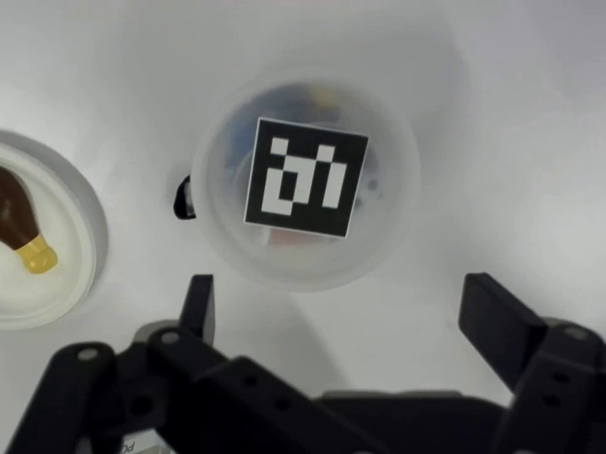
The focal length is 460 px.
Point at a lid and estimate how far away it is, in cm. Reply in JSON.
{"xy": [301, 115], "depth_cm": 23.5}
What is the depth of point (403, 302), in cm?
36.5
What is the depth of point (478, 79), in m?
0.29
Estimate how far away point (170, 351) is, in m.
0.11
